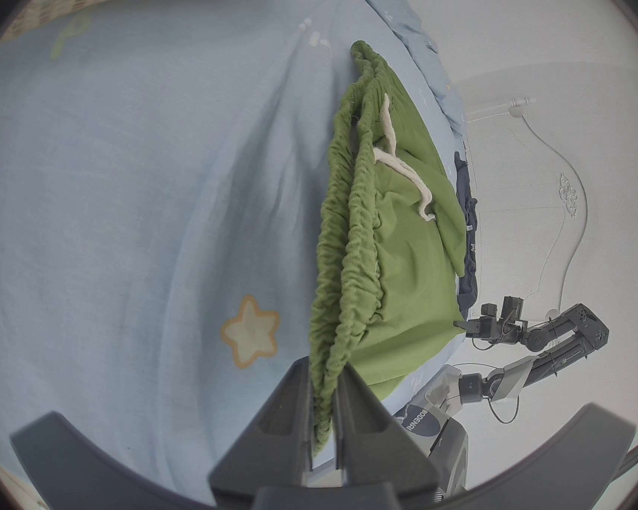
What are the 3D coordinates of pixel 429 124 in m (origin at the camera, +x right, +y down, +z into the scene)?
(0.262, -0.315, 0.374)

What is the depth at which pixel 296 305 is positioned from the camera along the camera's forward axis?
11.6 cm

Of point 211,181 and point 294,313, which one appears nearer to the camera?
point 211,181

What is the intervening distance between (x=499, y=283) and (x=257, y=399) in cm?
109.6

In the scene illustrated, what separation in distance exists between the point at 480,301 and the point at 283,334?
1.067 metres

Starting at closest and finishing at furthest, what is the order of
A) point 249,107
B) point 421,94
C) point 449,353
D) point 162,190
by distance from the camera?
point 162,190
point 249,107
point 421,94
point 449,353

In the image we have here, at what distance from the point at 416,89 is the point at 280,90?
17.88 inches

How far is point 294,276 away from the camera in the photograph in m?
0.116

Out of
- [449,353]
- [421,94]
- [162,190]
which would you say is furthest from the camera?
[449,353]

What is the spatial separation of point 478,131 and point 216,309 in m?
1.564

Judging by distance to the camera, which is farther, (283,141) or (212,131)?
(283,141)

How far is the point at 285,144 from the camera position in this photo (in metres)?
0.113

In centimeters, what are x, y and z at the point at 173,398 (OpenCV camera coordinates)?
(-6.8, 6.6, 6.3)

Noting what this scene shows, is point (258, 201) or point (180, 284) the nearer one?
point (180, 284)

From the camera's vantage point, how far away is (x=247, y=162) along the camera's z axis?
0.096m

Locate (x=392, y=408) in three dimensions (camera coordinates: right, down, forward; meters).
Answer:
(0.102, 0.213, 0.214)

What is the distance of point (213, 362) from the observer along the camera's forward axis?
80 mm

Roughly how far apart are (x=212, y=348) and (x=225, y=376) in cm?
1.8

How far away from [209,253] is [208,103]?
0.079 metres

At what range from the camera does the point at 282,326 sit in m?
0.108

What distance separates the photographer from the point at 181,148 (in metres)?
0.072

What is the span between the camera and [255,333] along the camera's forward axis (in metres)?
0.096

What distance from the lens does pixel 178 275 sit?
0.072 metres
